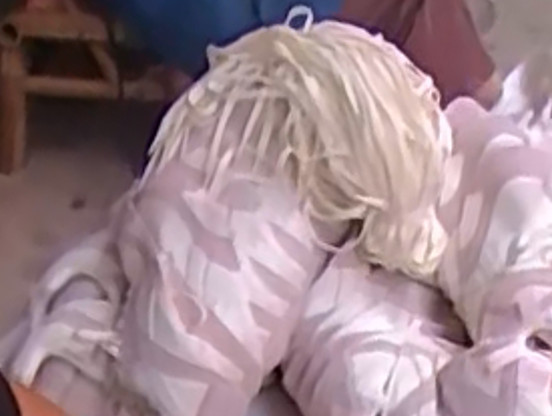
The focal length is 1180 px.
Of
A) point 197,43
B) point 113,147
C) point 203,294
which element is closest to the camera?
point 203,294

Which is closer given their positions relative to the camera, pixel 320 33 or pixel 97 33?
pixel 320 33

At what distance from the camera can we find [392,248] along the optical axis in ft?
3.736

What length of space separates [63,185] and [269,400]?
57.9 centimetres

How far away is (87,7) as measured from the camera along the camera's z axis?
4.963 feet

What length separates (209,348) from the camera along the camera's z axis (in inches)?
40.92

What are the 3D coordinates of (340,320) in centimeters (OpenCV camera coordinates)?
(6.4, 11.1, 117.6)

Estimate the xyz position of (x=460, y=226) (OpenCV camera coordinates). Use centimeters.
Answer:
(18.6, 1.8, 118.2)

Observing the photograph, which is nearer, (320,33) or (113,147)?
(320,33)

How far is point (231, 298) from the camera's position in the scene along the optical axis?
1.076 meters

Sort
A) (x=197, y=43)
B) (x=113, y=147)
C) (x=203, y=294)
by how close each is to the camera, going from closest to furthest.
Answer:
(x=203, y=294)
(x=197, y=43)
(x=113, y=147)

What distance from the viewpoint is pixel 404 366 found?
1.091m

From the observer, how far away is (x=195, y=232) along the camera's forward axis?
1.085m

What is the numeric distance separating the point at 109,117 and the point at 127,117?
41mm

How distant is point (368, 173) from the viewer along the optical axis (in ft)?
3.703

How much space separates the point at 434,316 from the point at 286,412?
182 mm

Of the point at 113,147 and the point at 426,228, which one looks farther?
the point at 113,147

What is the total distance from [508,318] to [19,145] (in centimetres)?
80.2

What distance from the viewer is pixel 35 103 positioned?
1.655 m

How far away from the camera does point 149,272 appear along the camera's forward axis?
3.536 ft

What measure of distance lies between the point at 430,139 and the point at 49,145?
2.307ft

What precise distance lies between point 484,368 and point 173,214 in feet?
1.020

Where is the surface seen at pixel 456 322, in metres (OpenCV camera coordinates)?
(0.188, 0.118, 1.226)
